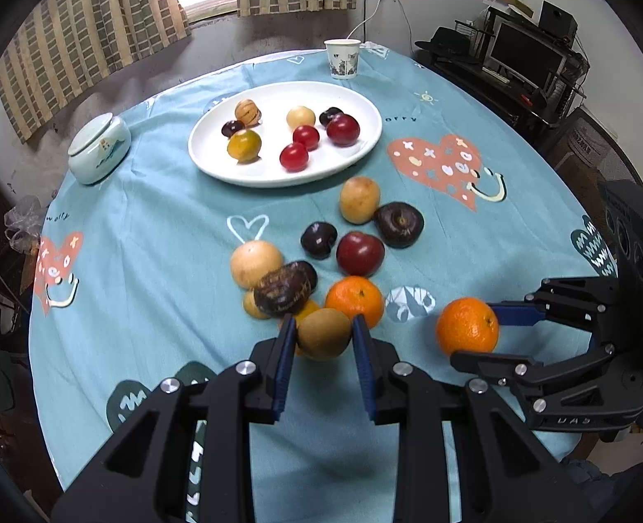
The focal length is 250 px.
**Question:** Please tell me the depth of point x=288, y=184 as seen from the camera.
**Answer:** 24.5 cm

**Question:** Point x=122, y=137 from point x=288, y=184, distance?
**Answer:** 33.9 cm

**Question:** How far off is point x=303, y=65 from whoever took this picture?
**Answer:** 43.5 cm

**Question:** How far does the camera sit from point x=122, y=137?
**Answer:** 29.3 cm

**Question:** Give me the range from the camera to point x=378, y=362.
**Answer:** 8.5 cm

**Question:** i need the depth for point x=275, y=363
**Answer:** 8.2 cm

